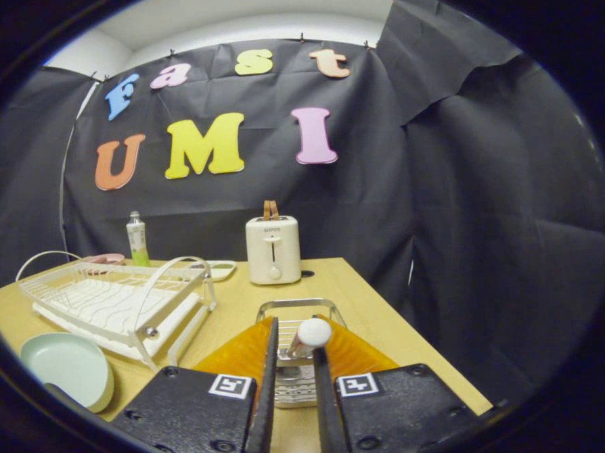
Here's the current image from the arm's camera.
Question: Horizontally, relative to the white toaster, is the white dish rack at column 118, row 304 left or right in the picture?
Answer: left

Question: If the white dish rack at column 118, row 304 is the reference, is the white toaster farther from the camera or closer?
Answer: farther

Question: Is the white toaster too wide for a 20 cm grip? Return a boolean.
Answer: False

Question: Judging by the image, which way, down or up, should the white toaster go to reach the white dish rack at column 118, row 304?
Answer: down

